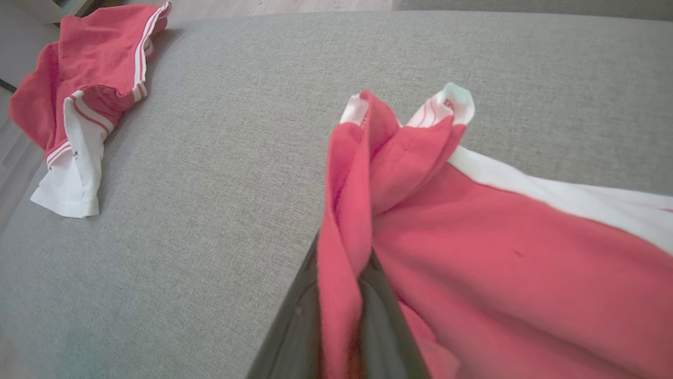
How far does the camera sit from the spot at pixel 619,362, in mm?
108 mm
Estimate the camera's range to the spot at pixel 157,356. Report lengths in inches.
7.4 in
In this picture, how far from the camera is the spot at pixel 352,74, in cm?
21.5 cm
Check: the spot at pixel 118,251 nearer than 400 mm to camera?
yes
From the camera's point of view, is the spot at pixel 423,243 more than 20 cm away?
no
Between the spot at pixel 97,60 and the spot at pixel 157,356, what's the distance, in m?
0.392 m
